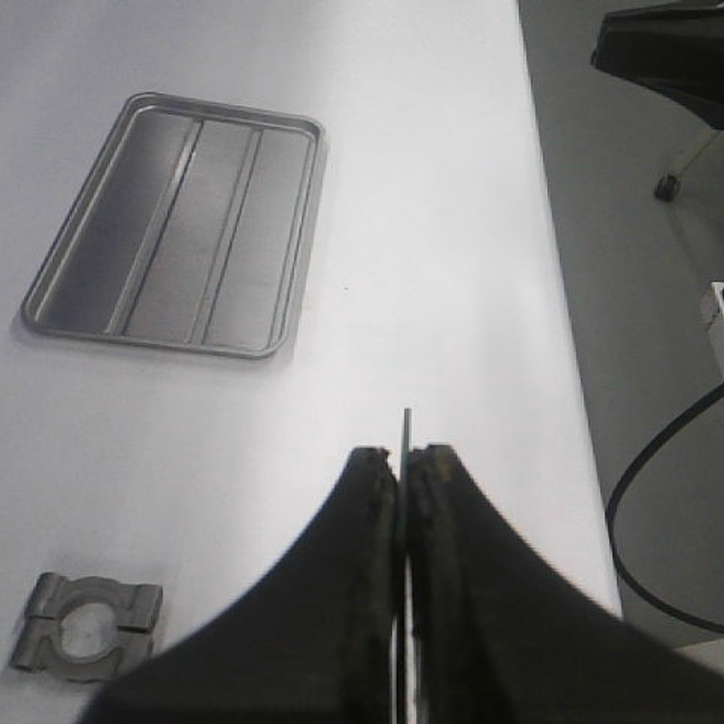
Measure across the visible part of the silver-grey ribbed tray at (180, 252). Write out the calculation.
Physical size ≈ 14.9 cm
Edge pixels: (72, 208), (306, 246)
Size in the image = sqrt((306 - 72)^2 + (246 - 208)^2) = 237 px
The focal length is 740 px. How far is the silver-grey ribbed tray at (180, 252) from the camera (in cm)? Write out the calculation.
Depth = focal length * physical size / size in the image = 740 * 14.9 / 237 = 46.5 cm
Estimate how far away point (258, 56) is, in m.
0.646
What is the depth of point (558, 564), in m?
0.373
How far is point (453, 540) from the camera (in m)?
0.090
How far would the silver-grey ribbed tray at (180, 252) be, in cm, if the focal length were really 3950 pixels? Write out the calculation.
Depth = focal length * physical size / size in the image = 3950 * 14.9 / 237 = 248.3 cm
